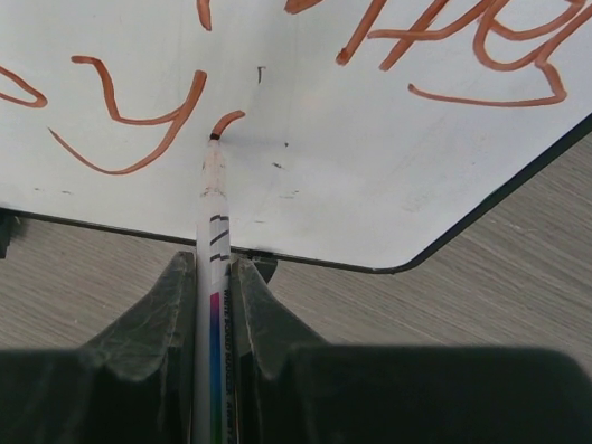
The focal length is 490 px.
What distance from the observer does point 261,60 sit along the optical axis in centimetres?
14.3

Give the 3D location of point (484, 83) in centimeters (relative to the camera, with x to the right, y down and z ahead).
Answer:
(5.5, -4.1, 15.1)

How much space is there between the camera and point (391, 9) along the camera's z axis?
128 mm

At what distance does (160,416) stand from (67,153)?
0.156 metres

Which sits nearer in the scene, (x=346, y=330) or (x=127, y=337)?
(x=127, y=337)

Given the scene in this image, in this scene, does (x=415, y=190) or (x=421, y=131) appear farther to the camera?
(x=415, y=190)

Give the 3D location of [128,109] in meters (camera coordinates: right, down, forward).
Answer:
(-0.058, -0.039, 0.161)

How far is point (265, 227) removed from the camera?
0.233m

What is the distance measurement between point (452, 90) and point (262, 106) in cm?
5.9

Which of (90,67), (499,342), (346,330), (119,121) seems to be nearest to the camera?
(90,67)

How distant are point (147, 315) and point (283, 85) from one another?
8.9 cm

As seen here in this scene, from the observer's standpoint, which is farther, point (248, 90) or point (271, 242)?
point (271, 242)

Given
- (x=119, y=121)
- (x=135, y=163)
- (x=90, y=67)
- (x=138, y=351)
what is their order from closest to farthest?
(x=138, y=351) < (x=90, y=67) < (x=119, y=121) < (x=135, y=163)

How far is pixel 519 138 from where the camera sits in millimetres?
173

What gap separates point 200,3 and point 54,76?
0.193 feet

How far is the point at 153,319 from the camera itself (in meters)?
0.090

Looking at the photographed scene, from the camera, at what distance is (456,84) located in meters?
0.152

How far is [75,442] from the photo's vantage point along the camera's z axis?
0.114 feet

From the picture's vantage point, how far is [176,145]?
179 mm

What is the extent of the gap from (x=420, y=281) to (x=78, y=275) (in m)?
0.203

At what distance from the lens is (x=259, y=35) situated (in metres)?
0.135

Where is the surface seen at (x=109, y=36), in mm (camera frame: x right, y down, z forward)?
(-55, -55, 134)

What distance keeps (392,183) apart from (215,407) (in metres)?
0.125
